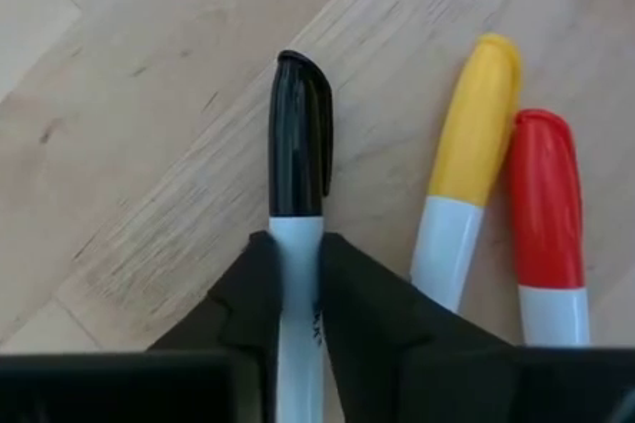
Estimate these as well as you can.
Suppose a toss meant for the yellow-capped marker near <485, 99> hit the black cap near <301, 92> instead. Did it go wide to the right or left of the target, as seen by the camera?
left
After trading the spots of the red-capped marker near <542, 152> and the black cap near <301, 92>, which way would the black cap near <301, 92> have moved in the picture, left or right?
right
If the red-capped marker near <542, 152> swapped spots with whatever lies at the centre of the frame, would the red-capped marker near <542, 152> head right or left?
left
